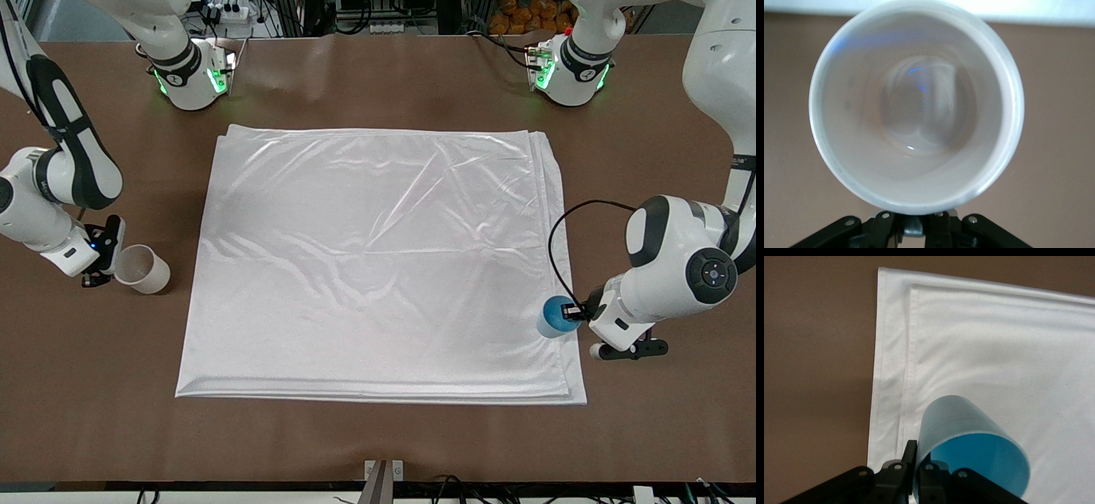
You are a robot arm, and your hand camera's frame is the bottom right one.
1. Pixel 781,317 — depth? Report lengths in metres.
It's 0.248 metres away.
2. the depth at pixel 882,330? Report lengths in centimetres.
Its depth is about 26.1 centimetres.
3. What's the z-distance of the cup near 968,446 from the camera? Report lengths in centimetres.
20.0 centimetres from the camera.
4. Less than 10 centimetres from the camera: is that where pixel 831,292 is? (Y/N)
N
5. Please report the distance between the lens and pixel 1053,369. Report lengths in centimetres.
Maybe 29.5 centimetres.
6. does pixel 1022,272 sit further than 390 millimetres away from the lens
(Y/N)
N
